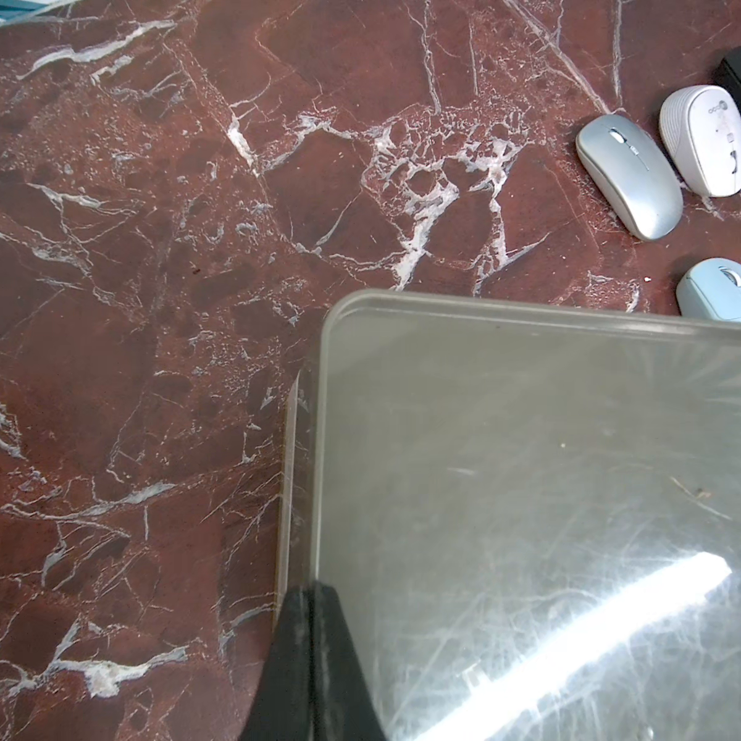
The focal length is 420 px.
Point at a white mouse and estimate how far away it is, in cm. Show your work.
Location: (703, 132)
Edges: (688, 87), (723, 196)
Apparent span = sqrt((723 - 688)^2 + (196 - 87)^2) = 114 px
True span: about 9.4 cm
Depth = focal length * true span / apparent span = 420 * 9.4 / 114 = 34.6 cm
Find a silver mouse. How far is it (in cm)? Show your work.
Location: (620, 155)
Edges: (594, 119), (672, 228)
Apparent span = sqrt((672 - 594)^2 + (228 - 119)^2) = 134 px
True span: about 11.0 cm
Depth = focal length * true span / apparent span = 420 * 11.0 / 134 = 34.5 cm
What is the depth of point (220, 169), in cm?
33.6
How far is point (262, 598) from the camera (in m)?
0.294
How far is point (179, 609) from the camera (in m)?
0.288
